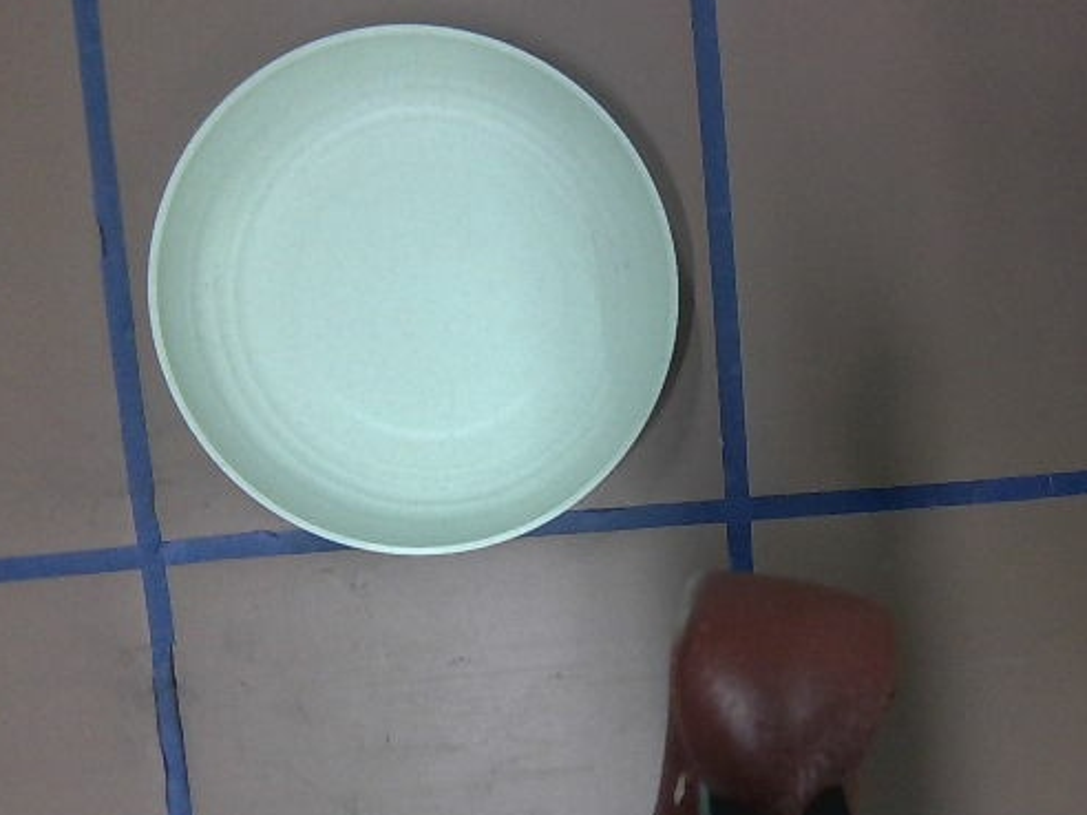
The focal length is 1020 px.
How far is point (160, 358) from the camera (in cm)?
38.7
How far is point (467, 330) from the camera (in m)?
0.413
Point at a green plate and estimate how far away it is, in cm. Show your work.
Pixel: (414, 270)
Opposite edges: (151, 290), (677, 290)
Size in the image = 677 − 151 = 526 px
Physical size ≈ 20.0 cm
Distance = focal length × physical size / size in the image = 1020 × 20.0 / 526 = 38.8 cm
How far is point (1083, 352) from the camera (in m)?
0.422
